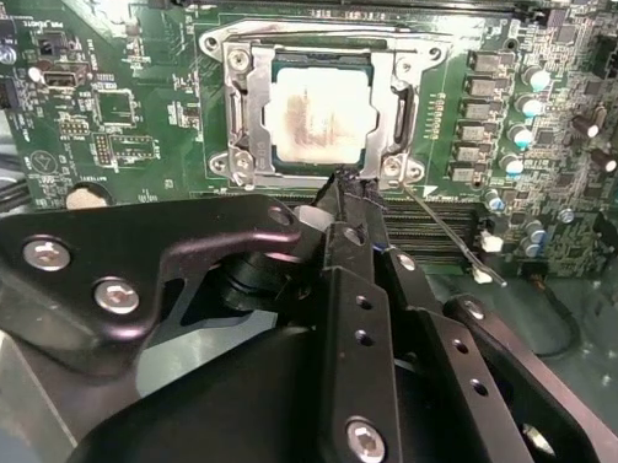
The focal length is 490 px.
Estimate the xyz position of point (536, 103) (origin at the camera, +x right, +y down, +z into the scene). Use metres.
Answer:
(0.098, -0.055, 0.207)

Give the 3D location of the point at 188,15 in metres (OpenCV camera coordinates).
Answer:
(-0.049, -0.088, 0.197)

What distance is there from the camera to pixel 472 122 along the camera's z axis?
21.8cm

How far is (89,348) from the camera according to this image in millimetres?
65

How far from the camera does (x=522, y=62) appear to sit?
0.205m

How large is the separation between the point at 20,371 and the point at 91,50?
176mm

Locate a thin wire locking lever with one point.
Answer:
(461,245)

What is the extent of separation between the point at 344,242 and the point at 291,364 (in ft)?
0.148

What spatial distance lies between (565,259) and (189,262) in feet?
0.781

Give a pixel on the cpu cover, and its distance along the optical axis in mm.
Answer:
(246, 108), 213 mm

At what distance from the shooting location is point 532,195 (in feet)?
0.792

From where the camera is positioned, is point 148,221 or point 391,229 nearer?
point 148,221

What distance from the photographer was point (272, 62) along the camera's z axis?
20.1 cm

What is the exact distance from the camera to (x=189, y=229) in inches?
3.60

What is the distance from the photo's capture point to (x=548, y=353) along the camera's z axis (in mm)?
226

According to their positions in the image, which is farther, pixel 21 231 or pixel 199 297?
pixel 199 297

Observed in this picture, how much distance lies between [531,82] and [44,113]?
21.4cm

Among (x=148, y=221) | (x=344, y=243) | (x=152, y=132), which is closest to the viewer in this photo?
(x=148, y=221)

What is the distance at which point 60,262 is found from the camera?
7.1cm
